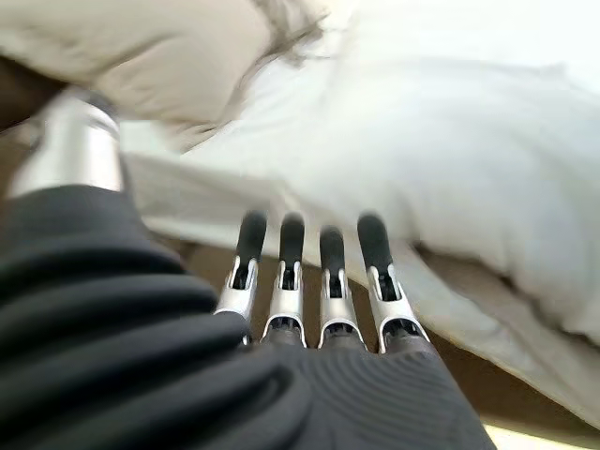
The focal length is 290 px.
Work out how far pixel (176, 80) is from the camera's viewpoint. Report lengths in mm. Answer in a sentence.

Seen from the camera, pixel (176, 80) lies at a depth of 548 mm.

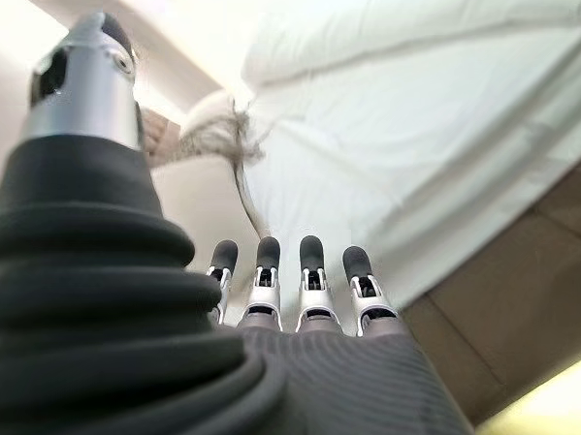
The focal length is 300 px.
Work out how far pixel (274, 75) is from the camera's viewpoint. Report lengths in mm. Answer in a sentence.

Seen from the camera, pixel (274, 75) lies at a depth of 1090 mm.

